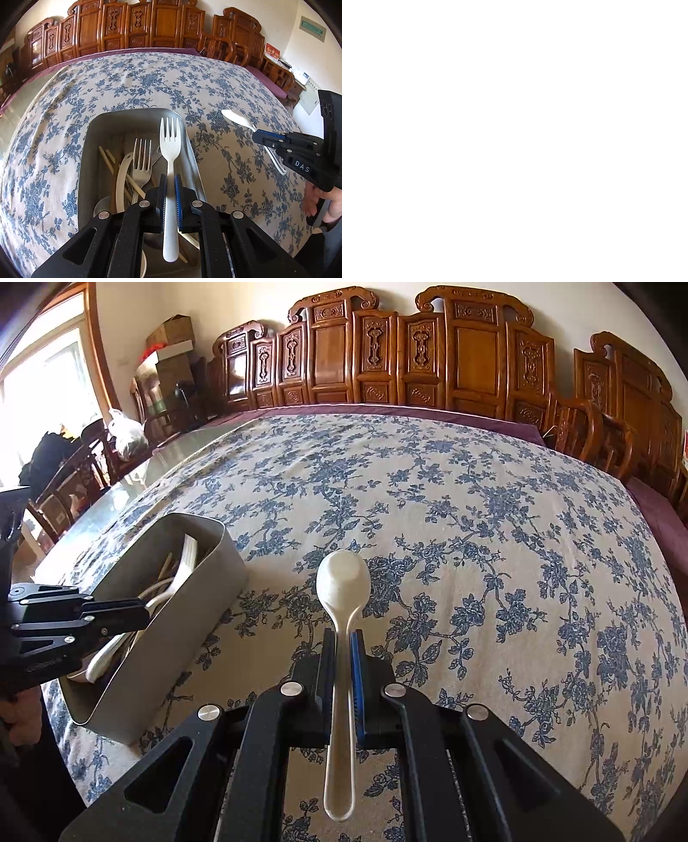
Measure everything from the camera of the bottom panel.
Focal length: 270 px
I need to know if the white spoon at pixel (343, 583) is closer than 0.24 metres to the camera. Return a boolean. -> True
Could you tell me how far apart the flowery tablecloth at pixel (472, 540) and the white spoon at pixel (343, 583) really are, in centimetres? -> ~16.0 centimetres.
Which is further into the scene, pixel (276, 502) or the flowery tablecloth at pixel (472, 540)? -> Pixel (276, 502).
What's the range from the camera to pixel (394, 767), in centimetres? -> ~11.9 centimetres.
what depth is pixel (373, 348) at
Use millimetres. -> ~900 millimetres.
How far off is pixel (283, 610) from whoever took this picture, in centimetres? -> ~20.5 centimetres.
